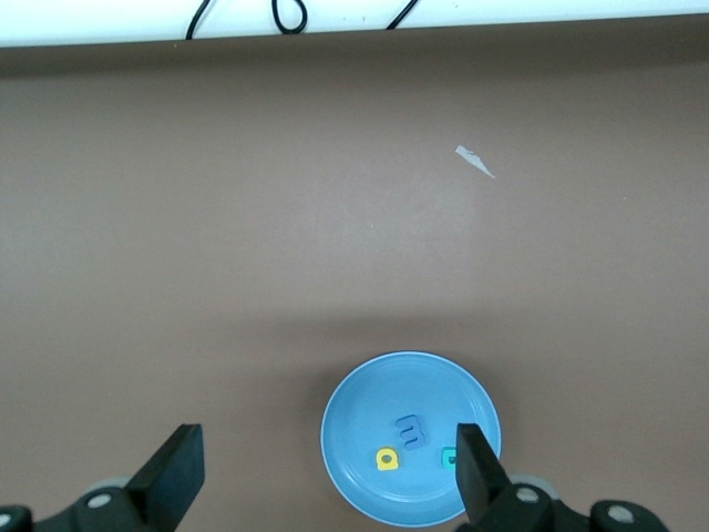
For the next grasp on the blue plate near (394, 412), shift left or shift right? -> right
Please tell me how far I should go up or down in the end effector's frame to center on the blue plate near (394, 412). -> 5.0 in down
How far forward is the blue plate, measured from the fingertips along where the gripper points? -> about 12.4 in
